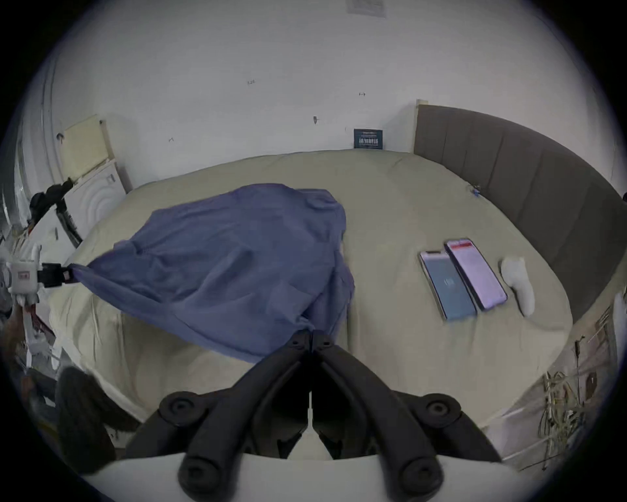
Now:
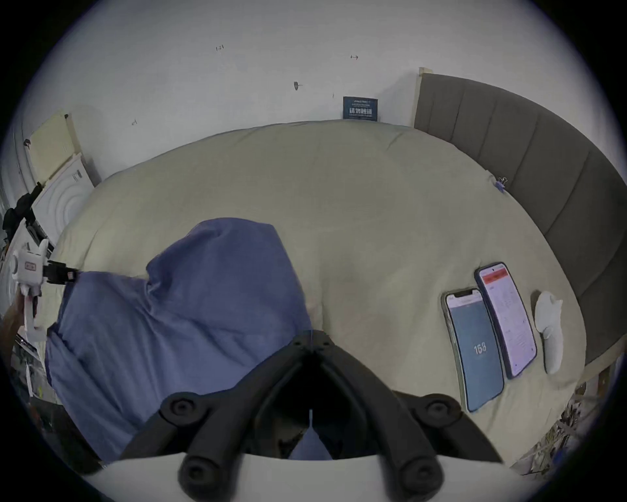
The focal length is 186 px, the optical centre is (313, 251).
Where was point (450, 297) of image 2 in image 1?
[423, 253]
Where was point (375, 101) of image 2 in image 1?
[380, 132]
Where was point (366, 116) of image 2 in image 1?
[373, 145]
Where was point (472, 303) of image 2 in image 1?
[441, 258]
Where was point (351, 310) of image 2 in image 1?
[360, 256]
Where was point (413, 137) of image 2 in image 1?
[411, 161]
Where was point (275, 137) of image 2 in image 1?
[301, 163]
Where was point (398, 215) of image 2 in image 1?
[390, 212]
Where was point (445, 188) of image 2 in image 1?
[427, 196]
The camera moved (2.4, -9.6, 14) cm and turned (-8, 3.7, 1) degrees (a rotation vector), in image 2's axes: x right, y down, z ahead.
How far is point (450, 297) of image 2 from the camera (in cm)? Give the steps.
Same point in image 1: (423, 253)
Lens distortion: too large to triangulate
Depth ≈ 17.6 cm
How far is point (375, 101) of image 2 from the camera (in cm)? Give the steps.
Same point in image 1: (380, 132)
Lens distortion: too large to triangulate
Depth ≈ 69.1 cm
